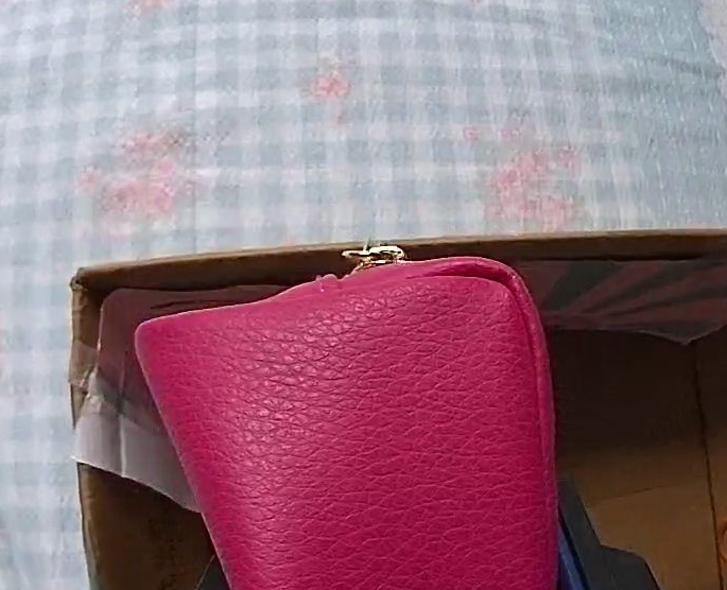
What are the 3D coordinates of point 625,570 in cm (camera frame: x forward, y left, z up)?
(8.5, -3.8, -4.0)

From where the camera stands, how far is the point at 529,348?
9.7 cm

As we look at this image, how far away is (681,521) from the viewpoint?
246 mm

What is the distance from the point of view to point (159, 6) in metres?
0.278

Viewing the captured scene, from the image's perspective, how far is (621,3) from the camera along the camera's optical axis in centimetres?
29.9

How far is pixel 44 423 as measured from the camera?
0.785 ft

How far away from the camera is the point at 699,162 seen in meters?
0.287

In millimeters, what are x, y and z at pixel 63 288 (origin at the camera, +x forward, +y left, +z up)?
(251, 124, 4)

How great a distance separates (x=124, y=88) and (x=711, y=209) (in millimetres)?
278

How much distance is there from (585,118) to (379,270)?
22.4cm

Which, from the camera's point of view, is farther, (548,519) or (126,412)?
(126,412)

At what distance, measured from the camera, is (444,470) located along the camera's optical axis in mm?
87

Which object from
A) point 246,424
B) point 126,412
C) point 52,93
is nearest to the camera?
point 246,424

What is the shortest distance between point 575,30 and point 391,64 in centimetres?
9.6

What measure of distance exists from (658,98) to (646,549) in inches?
8.40

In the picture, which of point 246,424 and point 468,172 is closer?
point 246,424

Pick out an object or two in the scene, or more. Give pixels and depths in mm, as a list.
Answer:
- cardboard box (653,424): 253 mm
- pink pouch (368,552): 82 mm

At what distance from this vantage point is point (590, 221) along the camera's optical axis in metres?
0.276
